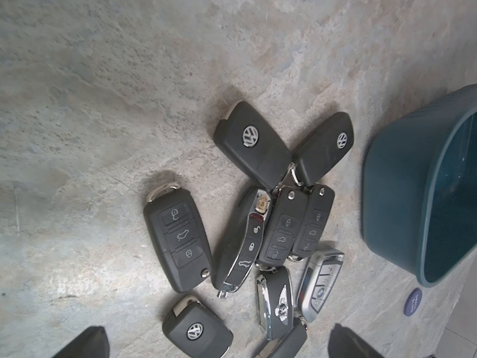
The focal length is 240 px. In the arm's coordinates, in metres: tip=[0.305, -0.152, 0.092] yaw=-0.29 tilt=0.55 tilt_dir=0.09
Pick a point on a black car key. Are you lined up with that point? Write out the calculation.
Black car key: pixel (172, 215)
Spot straight below the gripper: (167, 259)
Offset right in the image ≈ 0.006 m
Offset up in the image ≈ 0.026 m
Image right, in the arm's axes = (cos(yaw), sin(yaw)) = (cos(-0.29), sin(-0.29)) = (0.958, -0.286)
Image up, in the arm's axes = (-sin(yaw), cos(yaw)) = (0.286, 0.958)
Move = offset right * image right + offset up * image up = 0.006 * (0.958, -0.286) + 0.026 * (0.286, 0.958) = (0.013, 0.023) m
Target = tip + move = (0.305, -0.152) + (0.013, 0.023) = (0.318, -0.129) m
Length of the move = sqrt(0.013^2 + 0.023^2) = 0.026 m
Lined up (within 0.02 m)? 0.026 >= 0.02, so no
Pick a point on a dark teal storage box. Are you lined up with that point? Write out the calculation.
Dark teal storage box: pixel (468, 185)
Spot straight below the gripper: (167, 259)
Offset right in the image ≈ 0.437 m
Offset up in the image ≈ -0.003 m
Image right, in the arm's axes = (cos(yaw), sin(yaw)) = (cos(-0.29), sin(-0.29)) = (0.958, -0.286)
Image up, in the arm's axes = (-sin(yaw), cos(yaw)) = (0.286, 0.958)
Move = offset right * image right + offset up * image up = 0.437 * (0.958, -0.286) + (-0.003) * (0.286, 0.958) = (0.418, -0.128) m
Target = tip + move = (0.305, -0.152) + (0.418, -0.128) = (0.723, -0.280) m
Length of the move = sqrt(0.418^2 + (-0.128)^2) = 0.437 m
Lined up (within 0.02 m)? 0.437 >= 0.02, so no
